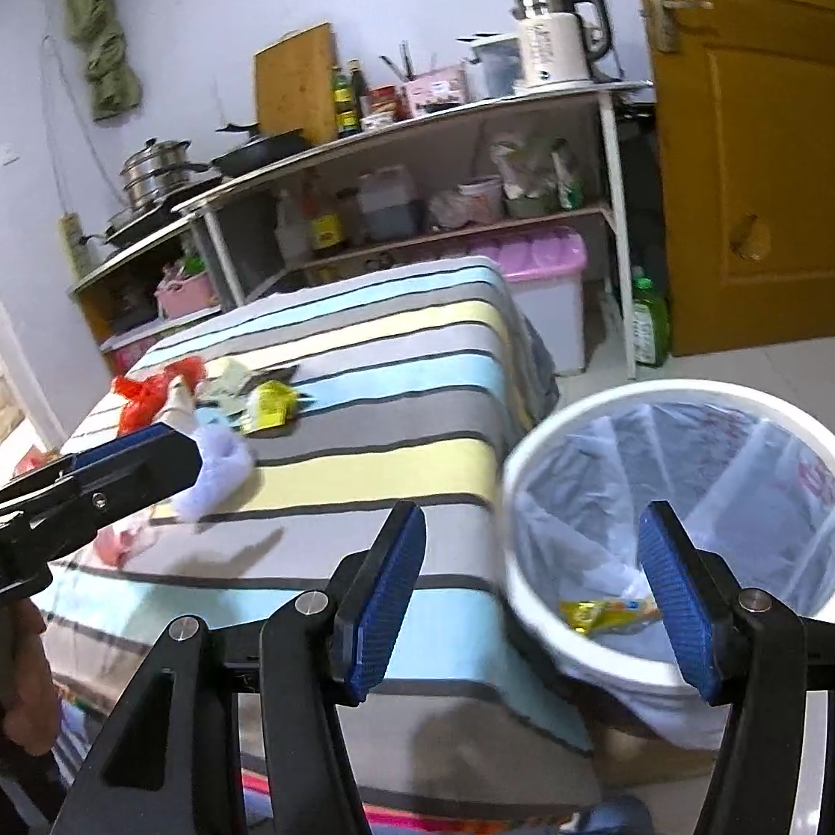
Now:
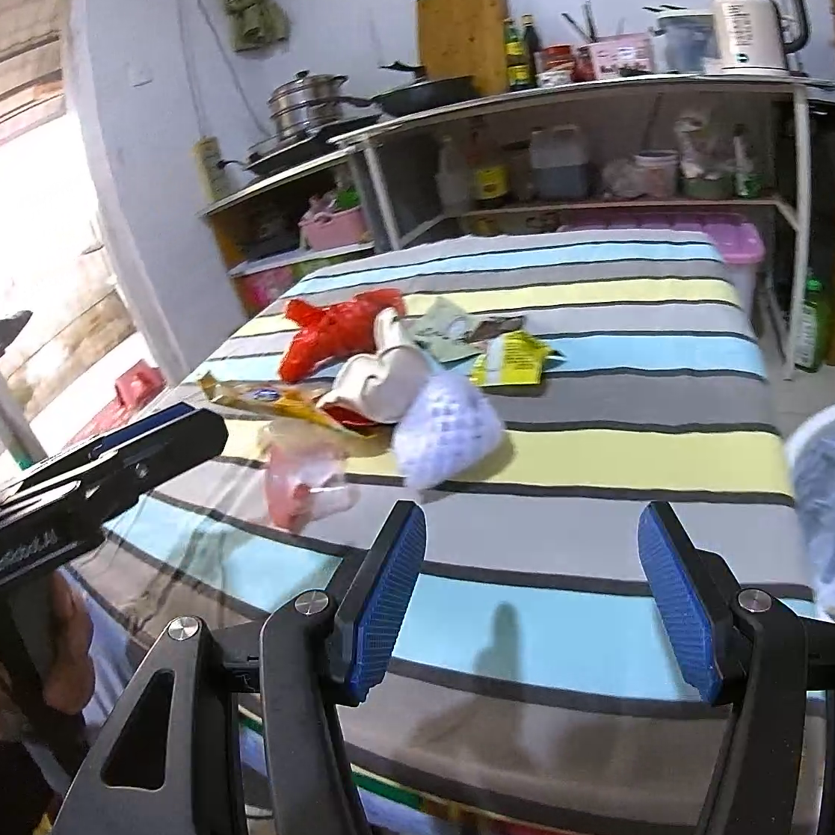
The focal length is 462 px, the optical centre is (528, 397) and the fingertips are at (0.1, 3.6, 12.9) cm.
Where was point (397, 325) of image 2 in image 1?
[176, 391]
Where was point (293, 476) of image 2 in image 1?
[118, 525]
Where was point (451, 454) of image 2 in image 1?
[202, 492]
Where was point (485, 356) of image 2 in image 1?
[249, 407]
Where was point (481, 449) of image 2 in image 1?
[223, 485]
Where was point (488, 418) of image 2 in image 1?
[227, 459]
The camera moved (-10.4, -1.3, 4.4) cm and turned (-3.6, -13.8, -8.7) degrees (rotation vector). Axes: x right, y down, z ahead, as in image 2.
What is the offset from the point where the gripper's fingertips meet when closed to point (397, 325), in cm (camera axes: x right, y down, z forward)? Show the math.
Same point in image 1: (176, 391)
Lens distortion: too large to triangulate
Estimated depth ~ 27.2 cm
Right of the camera ~ -8.0 cm
Down from the camera ~ -4.4 cm
Offset = (right, down, depth) - fingertips = (-8.0, -4.4, 27.2) - (0.1, 3.6, 12.9) = (-8.1, -8.0, 14.3) cm
Would closing now pinch that exact spot? no
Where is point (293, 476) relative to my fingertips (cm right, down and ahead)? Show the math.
Same point in image 1: (118, 525)
Lens distortion: too large to triangulate
Estimated depth ~ 23.7 cm
Right of the camera ~ -13.4 cm
Down from the camera ~ 4.5 cm
Offset = (right, down, depth) - fingertips = (-13.4, 4.5, 23.7) - (0.1, 3.6, 12.9) = (-13.5, 0.9, 10.8) cm
Would closing now pinch that exact spot? no
